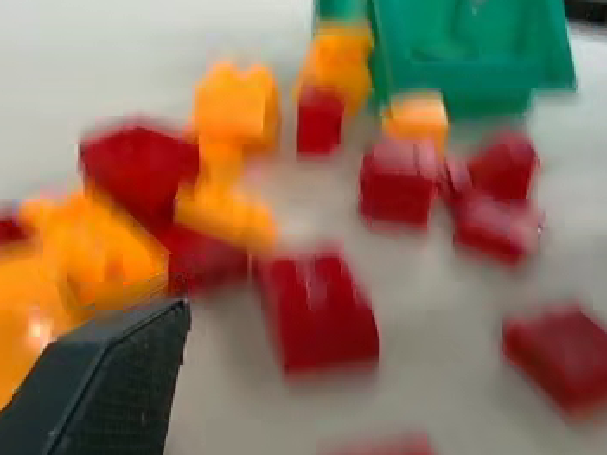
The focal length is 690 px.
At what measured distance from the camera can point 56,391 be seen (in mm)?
70

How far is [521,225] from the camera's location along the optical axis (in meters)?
0.28

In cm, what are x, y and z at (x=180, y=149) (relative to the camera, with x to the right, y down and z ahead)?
(-4.6, -2.9, 26.7)

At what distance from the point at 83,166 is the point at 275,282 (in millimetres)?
93

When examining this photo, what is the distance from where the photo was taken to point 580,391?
0.19 metres

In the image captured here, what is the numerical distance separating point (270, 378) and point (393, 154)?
0.402ft

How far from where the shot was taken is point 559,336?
0.21 meters

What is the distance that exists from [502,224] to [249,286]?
108 mm

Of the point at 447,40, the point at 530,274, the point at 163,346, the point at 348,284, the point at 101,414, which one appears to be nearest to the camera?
the point at 101,414

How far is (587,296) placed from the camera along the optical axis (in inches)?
10.21

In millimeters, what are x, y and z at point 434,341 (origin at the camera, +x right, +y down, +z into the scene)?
(45, 39, 231)

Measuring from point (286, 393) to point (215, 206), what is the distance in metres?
0.09

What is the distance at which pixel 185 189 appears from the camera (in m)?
0.27

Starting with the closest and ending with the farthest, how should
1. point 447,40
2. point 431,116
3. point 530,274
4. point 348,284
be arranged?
1. point 348,284
2. point 530,274
3. point 431,116
4. point 447,40

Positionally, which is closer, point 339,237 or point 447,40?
point 339,237

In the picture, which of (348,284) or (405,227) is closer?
(348,284)

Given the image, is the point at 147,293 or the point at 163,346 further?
the point at 147,293

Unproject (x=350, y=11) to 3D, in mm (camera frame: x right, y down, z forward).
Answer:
(30, -132, 429)

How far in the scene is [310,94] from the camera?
0.36 m

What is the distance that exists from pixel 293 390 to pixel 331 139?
0.587ft

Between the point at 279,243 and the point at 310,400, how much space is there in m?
0.09

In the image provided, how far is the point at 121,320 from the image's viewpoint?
0.09 m

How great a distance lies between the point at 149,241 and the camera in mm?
245
